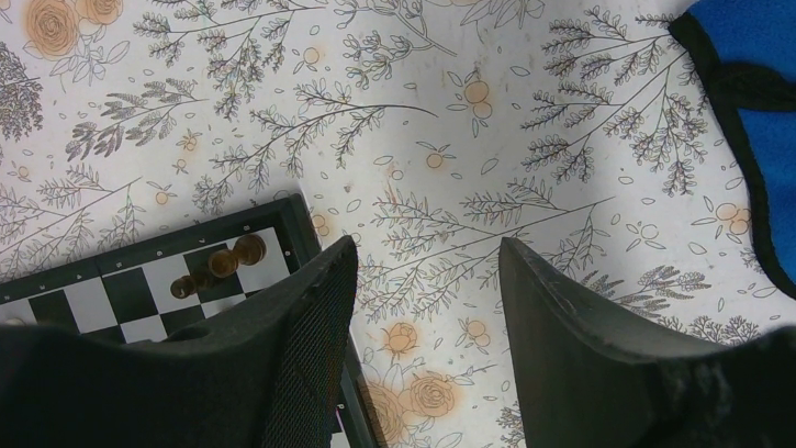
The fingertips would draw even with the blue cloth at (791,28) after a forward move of 9cm.
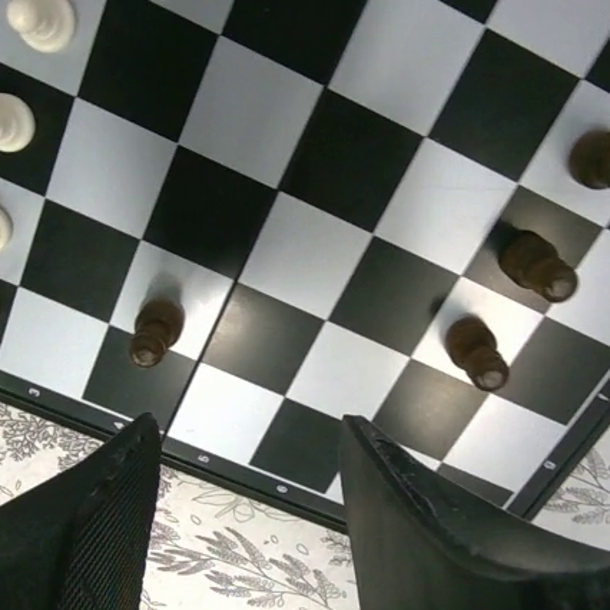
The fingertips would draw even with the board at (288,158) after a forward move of 8cm.
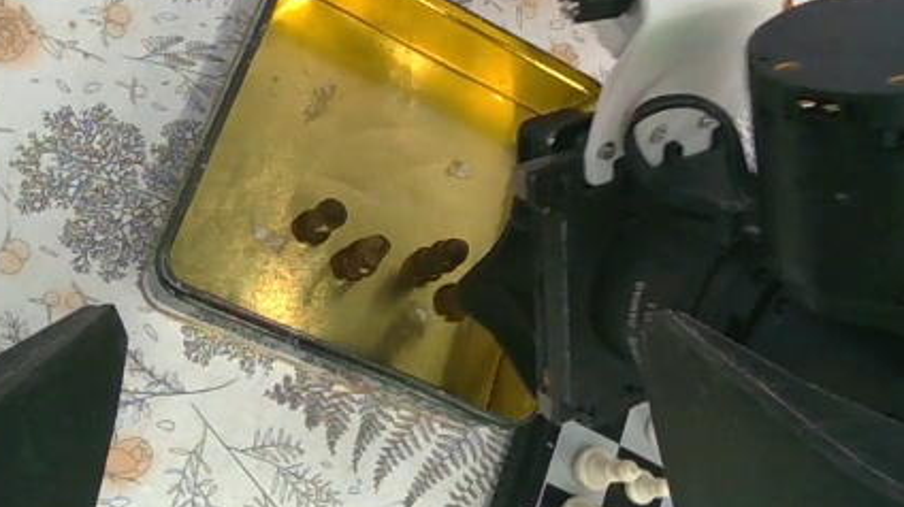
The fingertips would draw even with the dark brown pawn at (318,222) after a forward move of 17cm.
